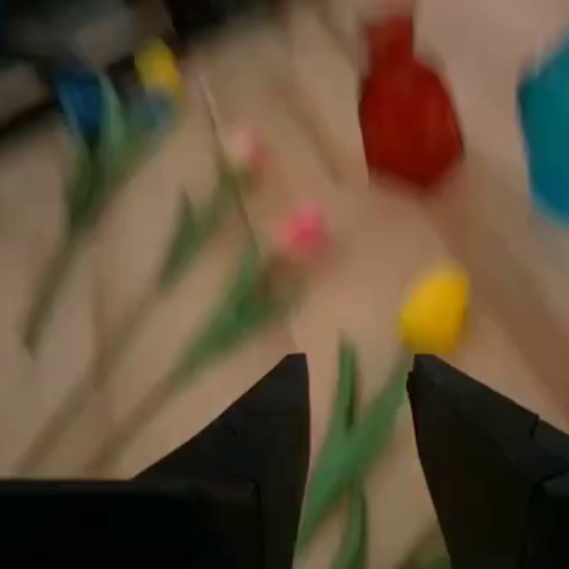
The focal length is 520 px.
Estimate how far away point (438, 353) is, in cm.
27.0
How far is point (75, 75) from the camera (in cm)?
57.7
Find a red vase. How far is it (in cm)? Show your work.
Location: (411, 133)
Opposite edges: (360, 113), (449, 98)
Apparent size = sqrt((449 - 360)^2 + (113 - 98)^2) = 90 px
Physical size ≈ 5.5 cm
Depth = focal length * physical size / apparent size = 520 * 5.5 / 90 = 31.8 cm
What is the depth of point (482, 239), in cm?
30.3
